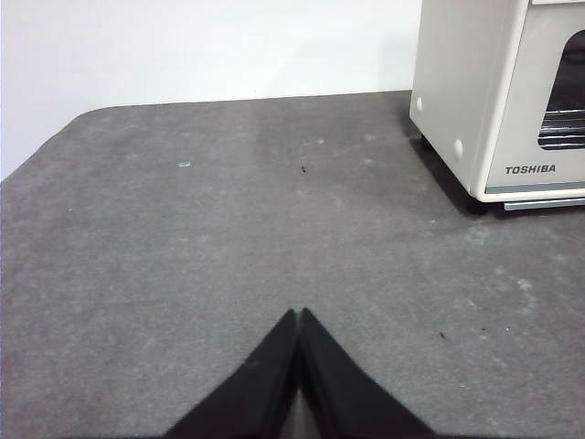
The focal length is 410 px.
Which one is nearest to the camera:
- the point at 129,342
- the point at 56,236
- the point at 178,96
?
the point at 129,342

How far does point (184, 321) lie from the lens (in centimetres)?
28.5

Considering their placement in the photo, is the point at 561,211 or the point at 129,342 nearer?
the point at 129,342

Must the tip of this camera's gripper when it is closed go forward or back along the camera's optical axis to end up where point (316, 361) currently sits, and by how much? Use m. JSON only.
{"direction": "back", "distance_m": 0.036}

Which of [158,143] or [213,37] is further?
[213,37]

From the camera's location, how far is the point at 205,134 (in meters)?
0.575

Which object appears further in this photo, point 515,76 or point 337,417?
point 515,76

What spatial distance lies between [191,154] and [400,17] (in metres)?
0.394

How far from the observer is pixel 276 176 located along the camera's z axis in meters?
0.460

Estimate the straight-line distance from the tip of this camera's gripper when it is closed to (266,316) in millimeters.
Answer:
168

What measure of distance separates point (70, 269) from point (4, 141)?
1.687 feet

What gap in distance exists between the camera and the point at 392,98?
678 mm

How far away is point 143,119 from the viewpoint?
0.636m

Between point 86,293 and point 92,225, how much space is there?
9.8cm

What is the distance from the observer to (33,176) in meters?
0.482

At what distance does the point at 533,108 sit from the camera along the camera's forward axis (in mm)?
308

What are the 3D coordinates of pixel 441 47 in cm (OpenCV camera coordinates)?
(13.4, -16.5, 39.7)

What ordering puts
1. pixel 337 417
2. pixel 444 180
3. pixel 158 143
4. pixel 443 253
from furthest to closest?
1. pixel 158 143
2. pixel 444 180
3. pixel 443 253
4. pixel 337 417

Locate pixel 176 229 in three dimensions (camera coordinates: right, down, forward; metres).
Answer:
(-0.112, 0.008, 0.380)

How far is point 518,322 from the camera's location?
27.4cm

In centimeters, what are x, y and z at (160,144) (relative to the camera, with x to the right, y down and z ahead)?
(-18.4, -10.1, 55.2)

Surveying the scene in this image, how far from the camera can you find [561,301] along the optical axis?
28.7 cm

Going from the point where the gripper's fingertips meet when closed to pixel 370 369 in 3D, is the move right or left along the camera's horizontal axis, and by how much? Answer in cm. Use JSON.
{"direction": "right", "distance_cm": 4.1}

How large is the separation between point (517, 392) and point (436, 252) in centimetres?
12.7

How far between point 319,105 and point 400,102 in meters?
0.128

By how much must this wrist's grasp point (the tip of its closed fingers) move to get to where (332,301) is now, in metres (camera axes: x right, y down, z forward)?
(0.022, 0.028, 0.172)

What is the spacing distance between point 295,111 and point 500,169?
14.67 inches
